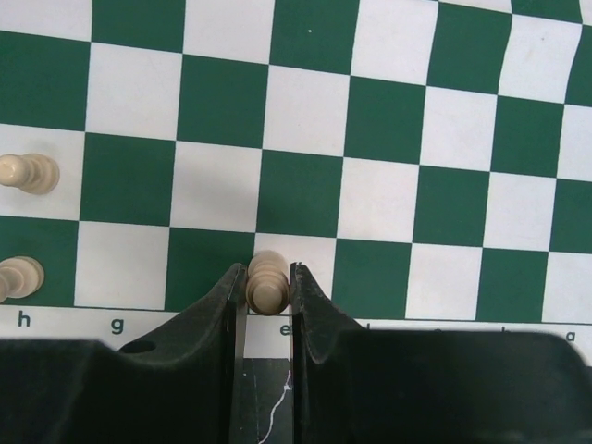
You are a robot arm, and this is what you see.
1. Work out whether the spot at pixel (x=445, y=290) or the spot at pixel (x=48, y=149) is the more distant one. Tell me briefly.
Looks like the spot at pixel (x=445, y=290).
2. How far do you reckon the spot at pixel (x=461, y=158) is from the spot at pixel (x=16, y=233)? Tell me briefly.
Estimated: 0.199 m.
3. What's the z-distance of the spot at pixel (x=16, y=233) from the camera? Tell me briefly.
About 0.162 m from the camera.
4. Is it the spot at pixel (x=8, y=36) or the spot at pixel (x=562, y=280) that's closer to the camera? Tell me briefly.
Closer: the spot at pixel (x=8, y=36)
5. What depth would a depth sensor at the camera report for the spot at pixel (x=461, y=158)? Tell me briefly.
0.192 m or so.
